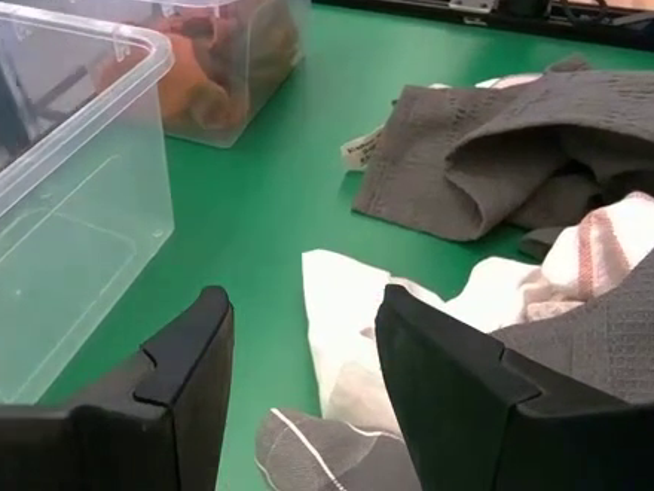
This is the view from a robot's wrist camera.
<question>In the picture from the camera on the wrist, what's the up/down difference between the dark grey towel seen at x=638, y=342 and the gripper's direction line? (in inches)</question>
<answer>2 down</answer>
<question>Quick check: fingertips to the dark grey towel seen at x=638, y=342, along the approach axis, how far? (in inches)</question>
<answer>2</answer>
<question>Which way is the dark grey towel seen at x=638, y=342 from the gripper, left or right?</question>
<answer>right</answer>
